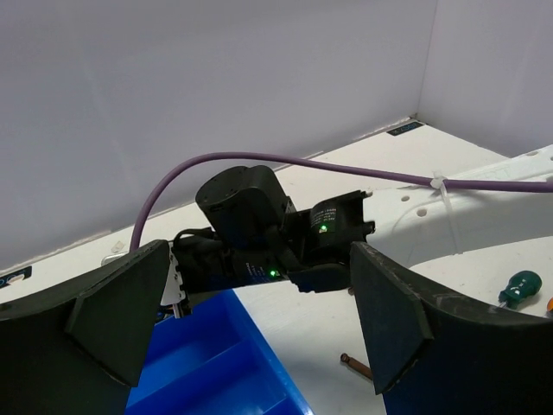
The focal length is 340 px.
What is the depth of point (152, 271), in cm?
13.1
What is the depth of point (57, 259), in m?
0.64
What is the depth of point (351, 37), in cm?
75.9
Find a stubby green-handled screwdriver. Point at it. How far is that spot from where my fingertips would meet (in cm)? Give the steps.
Where the fingertips would meet: at (257, 249), depth ~ 14.9 cm
Stubby green-handled screwdriver: at (519, 284), depth ~ 46.0 cm
Ahead = object depth - fingertip depth = 46.0 - 14.9 = 31.1 cm
Right of the fingertips ~ 34.8 cm
Down from the fingertips ~ 8.5 cm
Total distance = sqrt(ahead**2 + right**2 + down**2) = sqrt(31.1**2 + 34.8**2 + 8.5**2) = 47.4 cm
